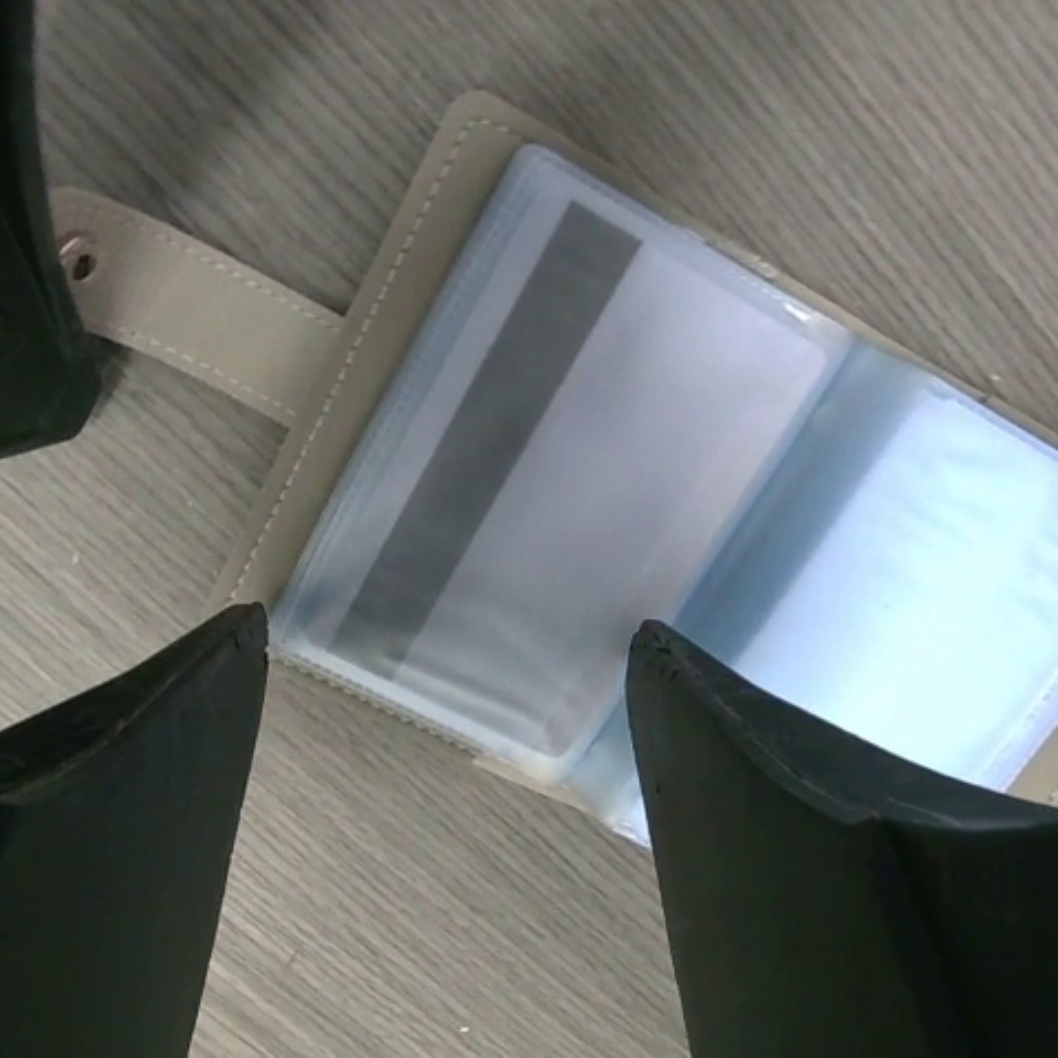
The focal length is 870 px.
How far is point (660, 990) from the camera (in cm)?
18.8
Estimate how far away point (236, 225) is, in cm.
14.3
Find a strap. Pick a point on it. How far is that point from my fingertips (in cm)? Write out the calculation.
Where the fingertips would meet: at (441, 632), depth: about 14.9 cm
Strap: at (157, 292), depth: about 14.6 cm
Ahead = object depth - fingertip depth = 14.6 - 14.9 = -0.3 cm
Right of the fingertips: about -4.8 cm
Down from the fingertips: about -5.8 cm
Distance = sqrt(ahead^2 + right^2 + down^2) = sqrt((-0.3)^2 + (-4.8)^2 + (-5.8)^2) = 7.5 cm
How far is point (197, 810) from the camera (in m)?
0.111
